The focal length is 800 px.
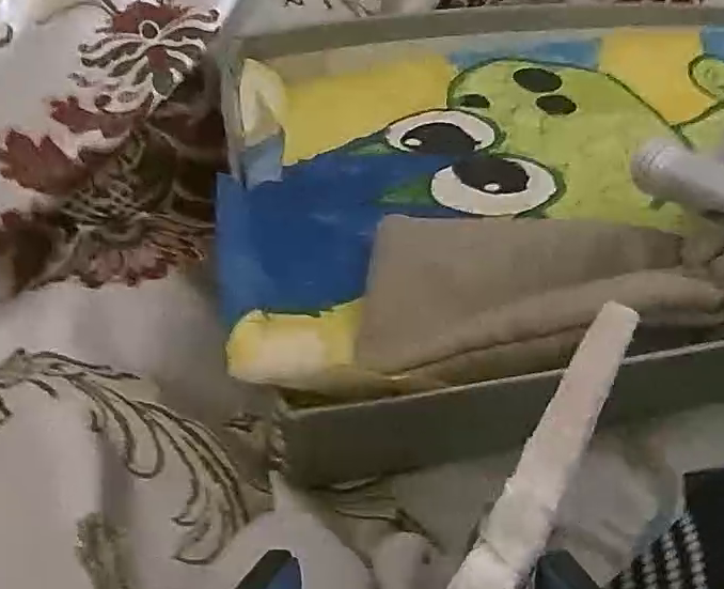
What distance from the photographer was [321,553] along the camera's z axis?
19.1 centimetres

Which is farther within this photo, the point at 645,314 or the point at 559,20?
the point at 559,20

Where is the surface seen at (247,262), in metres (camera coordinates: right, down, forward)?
(-0.036, -0.010, 0.253)

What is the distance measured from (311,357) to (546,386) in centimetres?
6.7

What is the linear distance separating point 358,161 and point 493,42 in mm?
124

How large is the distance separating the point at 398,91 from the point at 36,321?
0.219 m

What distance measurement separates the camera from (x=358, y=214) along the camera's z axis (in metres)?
0.331

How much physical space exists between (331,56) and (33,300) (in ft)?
0.676

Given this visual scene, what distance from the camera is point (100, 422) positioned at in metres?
0.229

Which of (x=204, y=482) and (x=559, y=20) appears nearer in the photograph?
(x=204, y=482)

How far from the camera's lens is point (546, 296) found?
0.233 metres

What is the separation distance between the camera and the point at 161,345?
272 millimetres

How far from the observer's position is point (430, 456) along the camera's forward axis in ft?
0.764

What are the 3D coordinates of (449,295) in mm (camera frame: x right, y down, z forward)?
(27, 0, 252)

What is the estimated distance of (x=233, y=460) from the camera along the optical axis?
0.235 metres

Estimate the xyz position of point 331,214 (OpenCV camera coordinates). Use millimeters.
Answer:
(-13, -33, 327)

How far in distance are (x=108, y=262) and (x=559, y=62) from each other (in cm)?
26.3

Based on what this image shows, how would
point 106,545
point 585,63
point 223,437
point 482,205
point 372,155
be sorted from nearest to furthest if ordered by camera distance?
point 106,545 < point 223,437 < point 482,205 < point 372,155 < point 585,63

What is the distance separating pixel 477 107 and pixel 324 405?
0.226 metres

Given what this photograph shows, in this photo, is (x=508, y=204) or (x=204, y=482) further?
(x=508, y=204)

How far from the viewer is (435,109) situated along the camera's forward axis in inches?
15.54

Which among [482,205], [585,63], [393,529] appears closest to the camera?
[393,529]

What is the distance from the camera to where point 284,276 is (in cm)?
26.9
